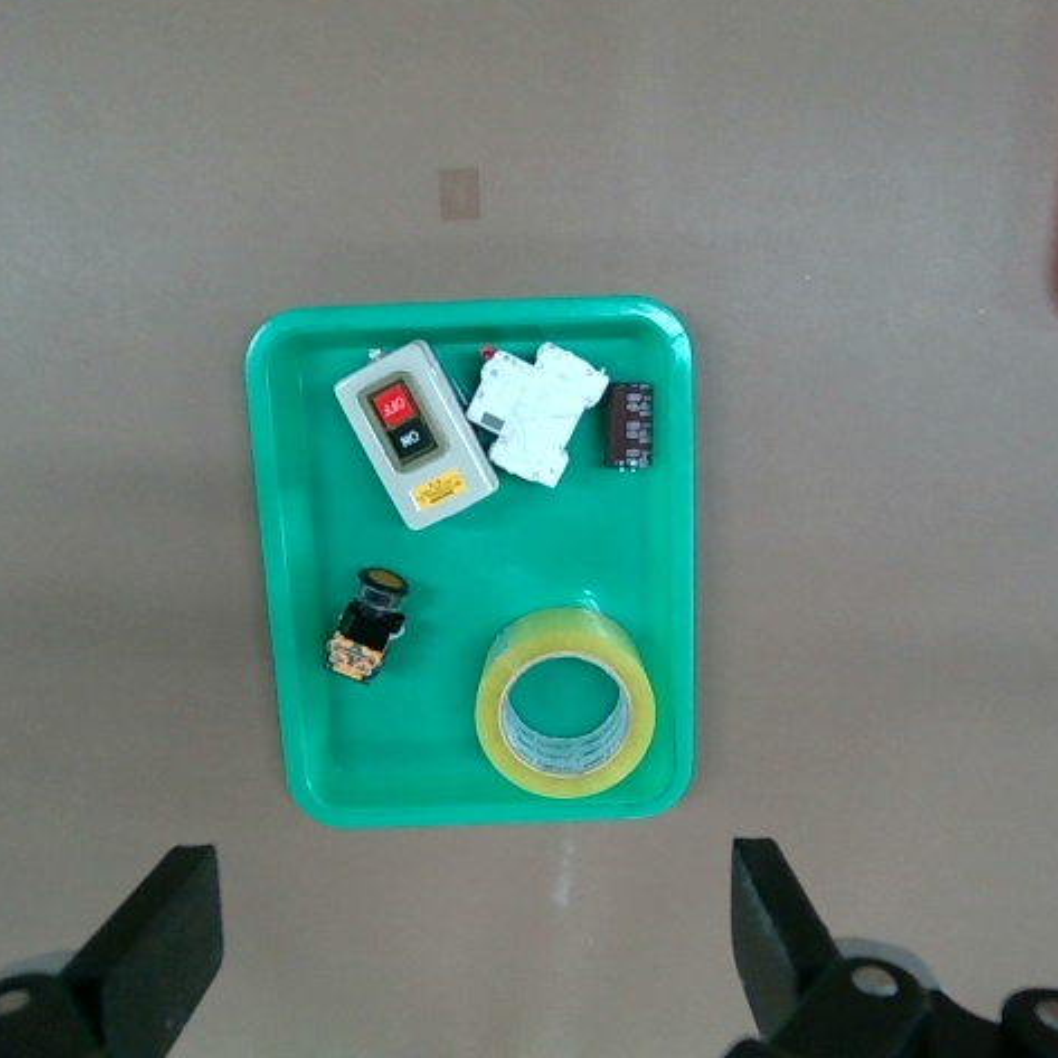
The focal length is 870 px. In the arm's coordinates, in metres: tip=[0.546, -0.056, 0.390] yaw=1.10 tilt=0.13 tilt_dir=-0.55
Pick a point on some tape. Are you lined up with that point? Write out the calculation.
Tape: pixel (580, 766)
Spot straight below the gripper: (524, 493)
Gap right in the picture ~ 0.032 m
Gap up in the picture ~ -0.169 m
Picture right, in the arm's axes = (cos(yaw), sin(yaw)) = (cos(1.10), sin(1.10)) = (0.454, 0.891)
Picture up, in the arm's axes = (-sin(yaw), cos(yaw)) = (-0.891, 0.454)
Move = gap right * picture right + gap up * picture up = 0.032 * (0.454, 0.891) + (-0.169) * (-0.891, 0.454) = (0.165, -0.048) m
Target = tip + move = (0.546, -0.056) + (0.165, -0.048) = (0.711, -0.104) m
Length of the move = sqrt(0.165**2 + (-0.048)**2) = 0.172 m
Lined up (within 0.02 m)? 0.172 >= 0.02, so no
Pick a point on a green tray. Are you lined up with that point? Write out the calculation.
Green tray: pixel (381, 754)
Spot straight below the gripper: (524, 493)
Gap right in the picture ~ -0.102 m
Gap up in the picture ~ -0.177 m
Picture right, in the arm's axes = (cos(yaw), sin(yaw)) = (cos(1.10), sin(1.10)) = (0.454, 0.891)
Picture up, in the arm's axes = (-sin(yaw), cos(yaw)) = (-0.891, 0.454)
Move = gap right * picture right + gap up * picture up = -0.102 * (0.454, 0.891) + (-0.177) * (-0.891, 0.454) = (0.111, -0.171) m
Target = tip + move = (0.546, -0.056) + (0.111, -0.171) = (0.657, -0.227) m
Length of the move = sqrt(0.111**2 + (-0.171)**2) = 0.204 m
Lined up (within 0.02 m)? 0.204 >= 0.02, so no
